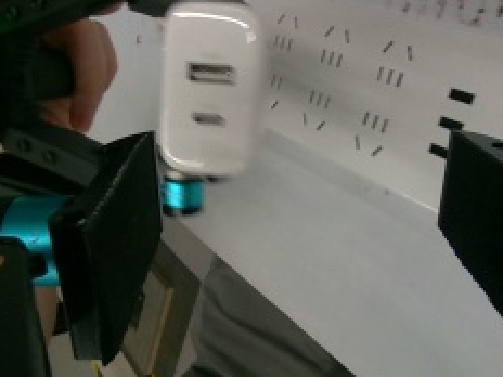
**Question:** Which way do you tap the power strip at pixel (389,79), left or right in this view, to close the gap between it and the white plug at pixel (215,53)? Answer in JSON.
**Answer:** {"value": "left"}

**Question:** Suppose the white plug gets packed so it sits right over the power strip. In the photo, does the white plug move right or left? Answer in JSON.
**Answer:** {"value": "right"}

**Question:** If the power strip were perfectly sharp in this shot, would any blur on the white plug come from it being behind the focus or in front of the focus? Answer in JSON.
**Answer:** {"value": "in front of the focus"}

